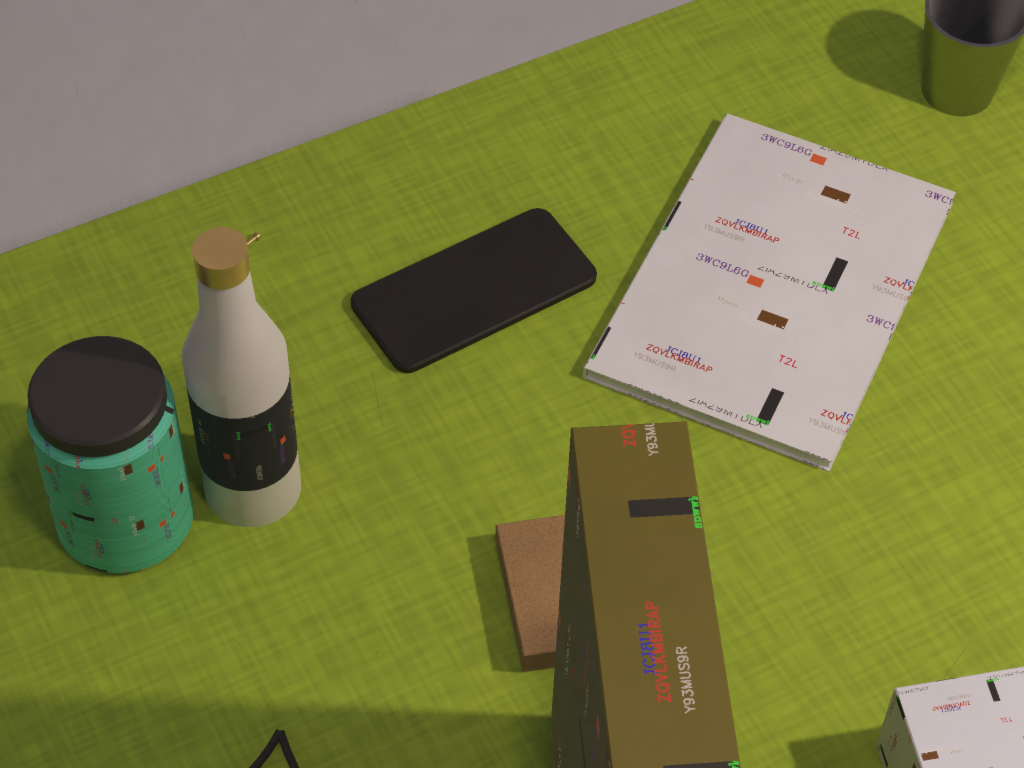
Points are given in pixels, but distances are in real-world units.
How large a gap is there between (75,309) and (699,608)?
62.0 centimetres

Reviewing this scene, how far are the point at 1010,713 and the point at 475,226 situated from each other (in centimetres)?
50.7

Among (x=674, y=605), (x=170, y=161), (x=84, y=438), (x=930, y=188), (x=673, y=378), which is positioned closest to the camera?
(x=674, y=605)

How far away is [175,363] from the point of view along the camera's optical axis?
1.43 m

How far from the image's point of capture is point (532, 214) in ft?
4.91

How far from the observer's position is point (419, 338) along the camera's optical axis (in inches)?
56.40

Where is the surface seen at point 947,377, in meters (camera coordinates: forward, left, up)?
(1.432, -0.283, 0.004)

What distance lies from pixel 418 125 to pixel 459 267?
139mm

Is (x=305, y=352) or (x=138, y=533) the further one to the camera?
(x=305, y=352)

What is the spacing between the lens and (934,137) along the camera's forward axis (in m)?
1.56

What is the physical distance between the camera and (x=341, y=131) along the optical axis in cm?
155.0

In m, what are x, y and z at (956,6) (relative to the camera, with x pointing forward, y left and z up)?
(1.558, -0.314, 0.267)

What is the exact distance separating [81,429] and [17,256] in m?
0.29

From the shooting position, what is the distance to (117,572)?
1.33 m

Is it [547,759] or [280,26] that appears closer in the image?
[547,759]

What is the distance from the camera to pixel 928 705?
3.975 ft

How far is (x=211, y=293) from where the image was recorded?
1.20 m
